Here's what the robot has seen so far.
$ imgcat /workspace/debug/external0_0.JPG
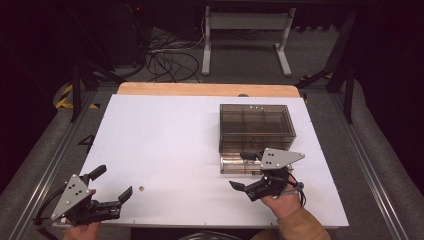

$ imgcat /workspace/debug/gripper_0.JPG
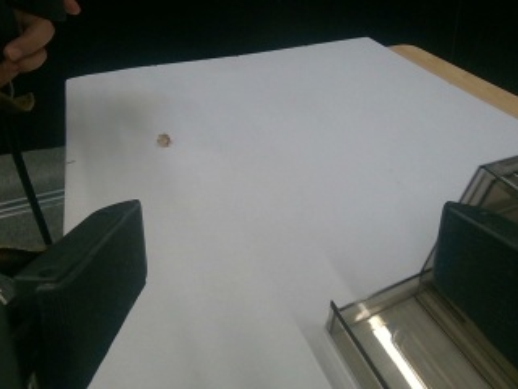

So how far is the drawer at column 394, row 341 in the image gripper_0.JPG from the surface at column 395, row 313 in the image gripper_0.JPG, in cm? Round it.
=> 2 cm
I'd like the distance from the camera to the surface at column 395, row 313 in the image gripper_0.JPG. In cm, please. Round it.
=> 23 cm
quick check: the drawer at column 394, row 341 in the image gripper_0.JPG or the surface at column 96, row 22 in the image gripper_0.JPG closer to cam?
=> the drawer at column 394, row 341 in the image gripper_0.JPG
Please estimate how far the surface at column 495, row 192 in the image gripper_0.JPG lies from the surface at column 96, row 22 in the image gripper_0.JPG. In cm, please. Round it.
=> 112 cm
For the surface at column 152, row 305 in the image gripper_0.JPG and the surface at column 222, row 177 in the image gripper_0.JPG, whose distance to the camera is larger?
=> the surface at column 222, row 177 in the image gripper_0.JPG
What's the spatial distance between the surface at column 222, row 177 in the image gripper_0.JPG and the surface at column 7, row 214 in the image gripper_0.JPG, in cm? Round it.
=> 125 cm
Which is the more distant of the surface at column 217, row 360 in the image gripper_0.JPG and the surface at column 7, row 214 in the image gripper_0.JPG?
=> the surface at column 7, row 214 in the image gripper_0.JPG
